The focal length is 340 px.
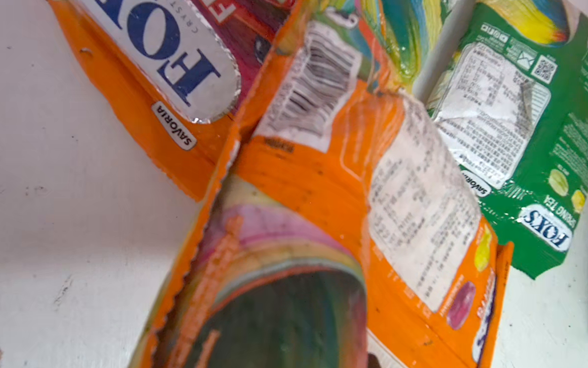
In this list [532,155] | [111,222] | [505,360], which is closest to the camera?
[111,222]

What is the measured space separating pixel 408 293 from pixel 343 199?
2.01 inches

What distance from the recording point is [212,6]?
145mm

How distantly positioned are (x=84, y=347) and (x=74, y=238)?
1.86 inches

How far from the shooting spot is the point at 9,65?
0.152 metres

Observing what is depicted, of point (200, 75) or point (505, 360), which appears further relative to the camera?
point (505, 360)

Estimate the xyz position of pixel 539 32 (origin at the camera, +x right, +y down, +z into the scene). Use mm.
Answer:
(147, -84, 201)

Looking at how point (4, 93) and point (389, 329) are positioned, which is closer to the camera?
point (389, 329)

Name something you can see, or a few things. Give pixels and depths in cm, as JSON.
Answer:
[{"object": "orange packet", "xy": [334, 216], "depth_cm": 7.7}]

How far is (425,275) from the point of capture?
4.58 inches

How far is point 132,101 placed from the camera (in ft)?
0.478

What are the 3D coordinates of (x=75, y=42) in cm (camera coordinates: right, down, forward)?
(-9.1, -5.5, 14.2)

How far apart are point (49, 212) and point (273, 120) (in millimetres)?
130

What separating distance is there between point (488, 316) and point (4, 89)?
0.749 feet

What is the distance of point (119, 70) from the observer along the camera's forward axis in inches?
5.66

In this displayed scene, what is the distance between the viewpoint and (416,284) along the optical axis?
0.372 ft

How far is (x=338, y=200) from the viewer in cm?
7.9

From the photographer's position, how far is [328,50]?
96 millimetres
